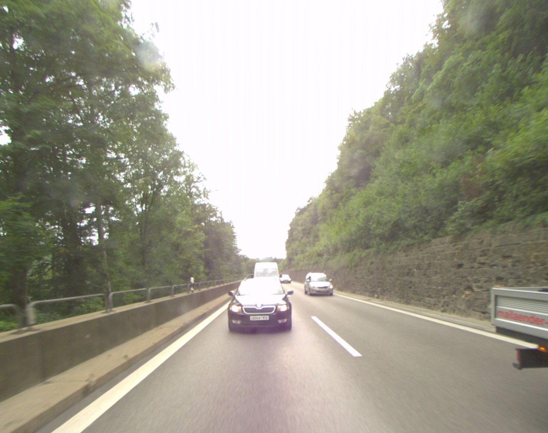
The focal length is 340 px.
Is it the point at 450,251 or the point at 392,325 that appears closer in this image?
the point at 392,325

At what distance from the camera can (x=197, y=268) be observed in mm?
45306

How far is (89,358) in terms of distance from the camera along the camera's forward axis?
5558 millimetres

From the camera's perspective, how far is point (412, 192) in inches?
690

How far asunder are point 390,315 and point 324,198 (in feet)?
208

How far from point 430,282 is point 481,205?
3.54 m

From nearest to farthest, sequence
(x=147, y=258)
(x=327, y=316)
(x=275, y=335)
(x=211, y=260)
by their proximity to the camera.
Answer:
(x=275, y=335), (x=327, y=316), (x=147, y=258), (x=211, y=260)

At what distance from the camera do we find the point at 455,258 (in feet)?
40.0

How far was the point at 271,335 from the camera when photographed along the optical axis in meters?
9.06

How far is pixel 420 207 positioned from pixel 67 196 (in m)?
14.9

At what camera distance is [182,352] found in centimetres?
715

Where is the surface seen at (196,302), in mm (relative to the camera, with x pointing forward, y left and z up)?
(14476, 3394, -3750)

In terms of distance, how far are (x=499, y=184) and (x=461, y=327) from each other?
8.55 metres

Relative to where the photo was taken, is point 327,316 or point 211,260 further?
point 211,260

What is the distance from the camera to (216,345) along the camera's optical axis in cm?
775

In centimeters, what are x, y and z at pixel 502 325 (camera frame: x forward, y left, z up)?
(349, -241, -115)

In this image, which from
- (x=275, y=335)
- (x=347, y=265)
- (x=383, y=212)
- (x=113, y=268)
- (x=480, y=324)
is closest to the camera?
(x=480, y=324)

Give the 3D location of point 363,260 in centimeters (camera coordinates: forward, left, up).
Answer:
(2389, -630, -309)

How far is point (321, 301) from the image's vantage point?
1909 cm

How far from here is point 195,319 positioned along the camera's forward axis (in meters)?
11.5

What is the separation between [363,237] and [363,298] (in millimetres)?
5436

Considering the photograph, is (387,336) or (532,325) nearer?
(532,325)

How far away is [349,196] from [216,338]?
42.9 meters
